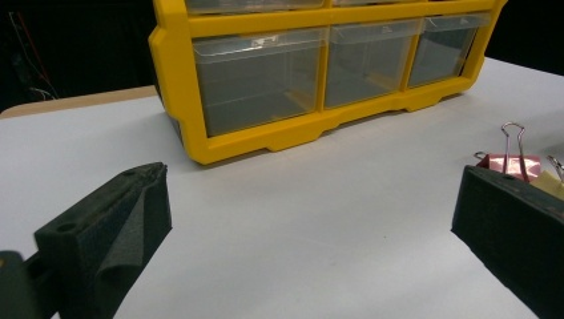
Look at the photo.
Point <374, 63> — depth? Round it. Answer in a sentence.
Measured from the camera, point <374, 63> is 30 cm away.
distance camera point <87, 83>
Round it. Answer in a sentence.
Point <87, 83> sits 146 cm from the camera.
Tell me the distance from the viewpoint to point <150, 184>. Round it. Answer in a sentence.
Point <150, 184> is at a depth of 8 cm.
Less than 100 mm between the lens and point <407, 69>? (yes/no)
no
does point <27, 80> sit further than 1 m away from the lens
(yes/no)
yes
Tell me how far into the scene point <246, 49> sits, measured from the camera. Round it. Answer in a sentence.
The camera is separated from point <246, 49> by 22 cm.
